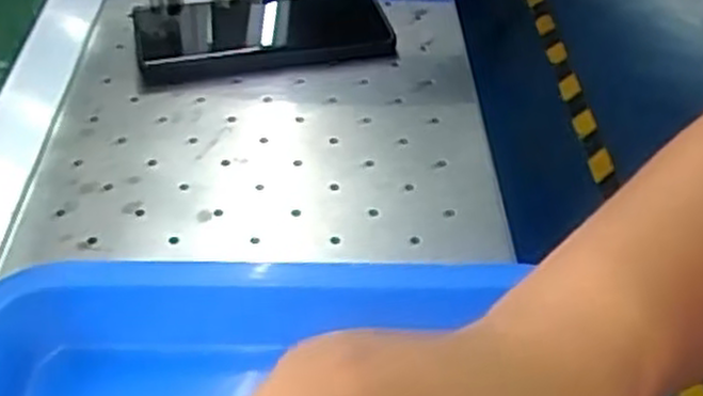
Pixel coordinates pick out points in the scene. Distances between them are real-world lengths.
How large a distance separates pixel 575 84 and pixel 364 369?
5.418 ft

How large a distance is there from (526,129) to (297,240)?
1213mm

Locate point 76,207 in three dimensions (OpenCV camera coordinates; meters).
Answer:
(-0.139, 0.005, 0.417)

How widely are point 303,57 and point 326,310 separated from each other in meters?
0.222

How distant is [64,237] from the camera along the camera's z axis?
1.317 ft

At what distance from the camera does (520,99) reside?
1.635m

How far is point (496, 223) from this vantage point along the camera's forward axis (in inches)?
16.27

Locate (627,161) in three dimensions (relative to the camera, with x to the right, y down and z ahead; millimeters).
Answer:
(539, -71, 1605)

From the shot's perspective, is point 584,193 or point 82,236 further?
point 584,193

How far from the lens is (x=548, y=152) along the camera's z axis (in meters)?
1.515

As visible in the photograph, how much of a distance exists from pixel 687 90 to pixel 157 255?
1703mm

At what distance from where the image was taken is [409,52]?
0.524 m

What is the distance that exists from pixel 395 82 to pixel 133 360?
0.803 feet

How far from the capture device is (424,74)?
20.08 inches

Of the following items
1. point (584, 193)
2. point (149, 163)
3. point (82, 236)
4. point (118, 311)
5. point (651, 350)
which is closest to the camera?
point (651, 350)

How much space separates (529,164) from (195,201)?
111.3 centimetres

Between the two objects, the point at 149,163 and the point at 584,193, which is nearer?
the point at 149,163

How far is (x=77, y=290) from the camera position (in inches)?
13.19

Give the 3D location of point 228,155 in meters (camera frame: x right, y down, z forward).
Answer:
(-0.067, -0.023, 0.447)

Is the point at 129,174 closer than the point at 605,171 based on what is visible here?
Yes

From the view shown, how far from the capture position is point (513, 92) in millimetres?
1648

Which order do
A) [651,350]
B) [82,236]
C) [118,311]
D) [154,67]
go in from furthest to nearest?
[154,67]
[82,236]
[118,311]
[651,350]

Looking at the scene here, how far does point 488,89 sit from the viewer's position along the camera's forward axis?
1.633 metres
